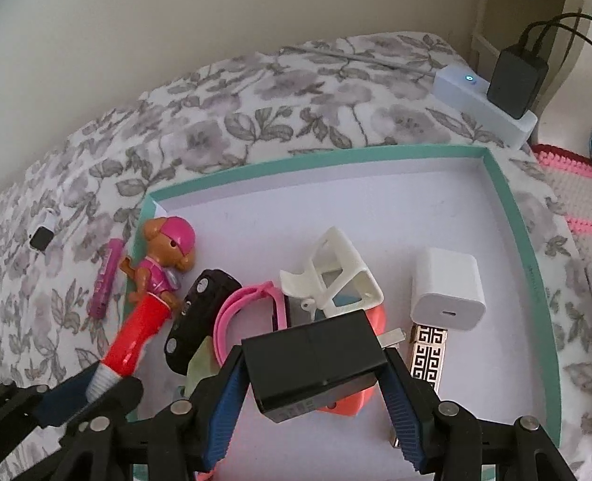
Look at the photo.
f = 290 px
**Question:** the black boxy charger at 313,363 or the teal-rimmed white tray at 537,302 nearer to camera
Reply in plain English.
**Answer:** Of the black boxy charger at 313,363 and the teal-rimmed white tray at 537,302, nearest the camera position is the black boxy charger.

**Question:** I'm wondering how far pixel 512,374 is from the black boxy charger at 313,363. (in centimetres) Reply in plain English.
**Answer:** The direct distance between the black boxy charger at 313,363 and pixel 512,374 works out to 15.2 cm.

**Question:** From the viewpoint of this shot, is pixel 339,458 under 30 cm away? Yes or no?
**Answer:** Yes

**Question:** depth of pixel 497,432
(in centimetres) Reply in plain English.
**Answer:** The distance between the lens and pixel 497,432 is 5.6 cm.

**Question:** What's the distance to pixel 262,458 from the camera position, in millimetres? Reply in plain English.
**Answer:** Pixel 262,458 lies at roughly 149 mm from the camera.

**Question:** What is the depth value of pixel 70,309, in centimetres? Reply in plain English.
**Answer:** Relative to the camera, pixel 70,309 sits at a depth of 24.1 cm.

